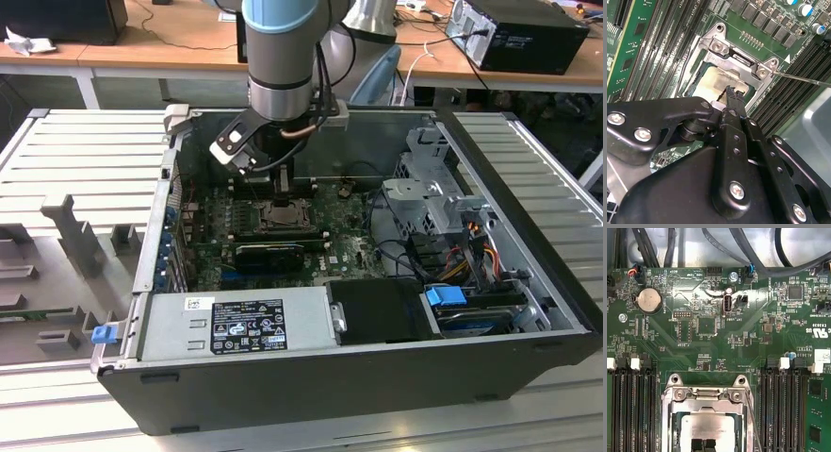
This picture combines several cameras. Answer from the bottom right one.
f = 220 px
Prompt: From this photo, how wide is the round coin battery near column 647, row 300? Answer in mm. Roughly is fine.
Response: 22 mm

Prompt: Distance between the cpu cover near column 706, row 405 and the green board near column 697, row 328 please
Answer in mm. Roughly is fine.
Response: 64 mm

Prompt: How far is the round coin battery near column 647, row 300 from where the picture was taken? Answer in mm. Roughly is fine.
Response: 184 mm

